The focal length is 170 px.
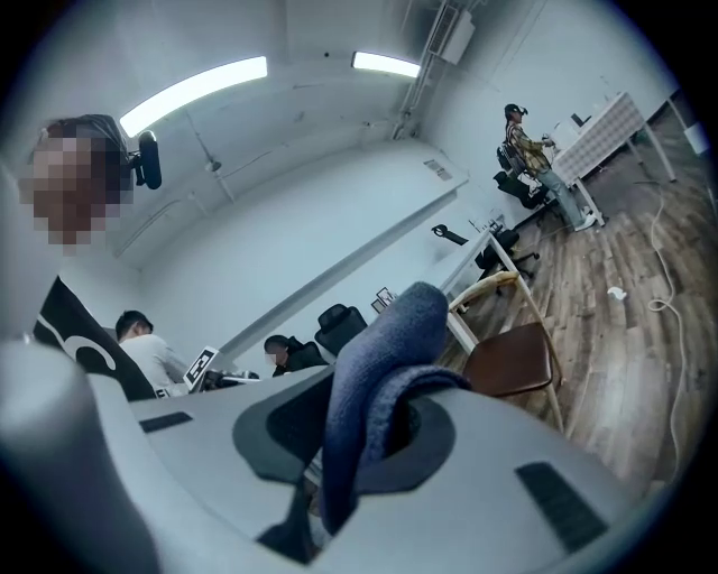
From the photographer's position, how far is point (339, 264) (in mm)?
1841

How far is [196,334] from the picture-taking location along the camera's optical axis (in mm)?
1359

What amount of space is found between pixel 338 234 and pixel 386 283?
0.797 meters

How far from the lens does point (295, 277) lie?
5.547ft

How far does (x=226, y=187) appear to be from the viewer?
161.1cm

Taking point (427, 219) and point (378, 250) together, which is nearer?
point (378, 250)

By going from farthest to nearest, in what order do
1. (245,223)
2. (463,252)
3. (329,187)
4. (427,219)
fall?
(427,219)
(329,187)
(245,223)
(463,252)

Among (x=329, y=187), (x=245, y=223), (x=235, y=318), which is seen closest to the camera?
(x=235, y=318)

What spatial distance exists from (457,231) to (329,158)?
2340mm

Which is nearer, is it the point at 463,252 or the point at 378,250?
the point at 463,252

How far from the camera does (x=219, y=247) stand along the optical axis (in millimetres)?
1638

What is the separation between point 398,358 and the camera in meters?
0.071

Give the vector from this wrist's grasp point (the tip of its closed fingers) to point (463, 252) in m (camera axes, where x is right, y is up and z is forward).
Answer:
(0.908, 0.329, 1.093)

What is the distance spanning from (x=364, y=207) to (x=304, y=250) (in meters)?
0.967

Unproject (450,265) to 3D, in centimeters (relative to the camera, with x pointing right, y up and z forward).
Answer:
(77.6, 17.3, 121.2)

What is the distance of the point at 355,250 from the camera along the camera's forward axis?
1.884 m

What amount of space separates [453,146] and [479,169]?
0.728 meters

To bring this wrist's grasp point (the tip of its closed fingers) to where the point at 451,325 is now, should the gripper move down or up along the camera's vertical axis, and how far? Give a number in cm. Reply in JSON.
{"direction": "down", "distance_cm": 17.6}

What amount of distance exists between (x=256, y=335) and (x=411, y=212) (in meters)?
2.456

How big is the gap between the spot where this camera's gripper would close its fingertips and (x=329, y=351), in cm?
153.4

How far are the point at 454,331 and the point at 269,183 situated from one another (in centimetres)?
264.4

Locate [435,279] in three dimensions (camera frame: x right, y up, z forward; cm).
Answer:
(63.6, 5.7, 119.7)

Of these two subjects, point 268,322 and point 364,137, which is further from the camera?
point 364,137

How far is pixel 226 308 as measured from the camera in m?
1.487

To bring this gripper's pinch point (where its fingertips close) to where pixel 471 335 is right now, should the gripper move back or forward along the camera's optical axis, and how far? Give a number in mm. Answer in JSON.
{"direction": "forward", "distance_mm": 642}

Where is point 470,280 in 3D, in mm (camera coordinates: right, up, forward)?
(1738, 94, 2176)

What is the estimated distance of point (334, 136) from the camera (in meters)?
2.050
